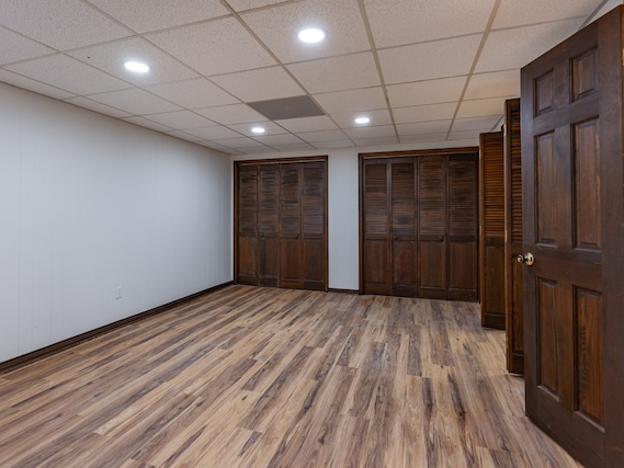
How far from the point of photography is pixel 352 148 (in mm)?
5764

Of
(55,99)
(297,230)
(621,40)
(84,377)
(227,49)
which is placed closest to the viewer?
(621,40)

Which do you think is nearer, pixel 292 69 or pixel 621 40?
pixel 621 40

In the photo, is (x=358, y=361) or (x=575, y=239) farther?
(x=358, y=361)

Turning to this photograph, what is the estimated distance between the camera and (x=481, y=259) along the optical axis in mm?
3987

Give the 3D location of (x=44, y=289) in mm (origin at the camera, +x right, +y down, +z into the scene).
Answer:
(-2473, 517, 3123)

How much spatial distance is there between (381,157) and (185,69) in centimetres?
368

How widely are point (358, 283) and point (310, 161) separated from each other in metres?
2.23

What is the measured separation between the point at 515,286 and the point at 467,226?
2.65 m

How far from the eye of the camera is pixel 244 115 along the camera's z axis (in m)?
3.82

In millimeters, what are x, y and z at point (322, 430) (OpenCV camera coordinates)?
(64, 1182, 2093)

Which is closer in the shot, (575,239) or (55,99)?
(575,239)

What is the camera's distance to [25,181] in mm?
2969

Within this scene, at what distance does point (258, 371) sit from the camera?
2.88 m

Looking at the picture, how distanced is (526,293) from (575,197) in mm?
688

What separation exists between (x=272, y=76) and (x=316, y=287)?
3.97m

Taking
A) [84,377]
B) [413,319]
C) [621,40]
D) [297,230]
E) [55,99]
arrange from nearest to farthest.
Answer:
1. [621,40]
2. [84,377]
3. [55,99]
4. [413,319]
5. [297,230]

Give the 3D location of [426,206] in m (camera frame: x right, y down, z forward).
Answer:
(1.77, -0.43, 5.46)

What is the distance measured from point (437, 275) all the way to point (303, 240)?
225 centimetres

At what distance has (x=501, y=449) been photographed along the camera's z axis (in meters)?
1.93

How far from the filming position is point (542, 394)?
2114 mm

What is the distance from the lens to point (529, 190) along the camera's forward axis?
7.10ft

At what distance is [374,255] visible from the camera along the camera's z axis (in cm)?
571
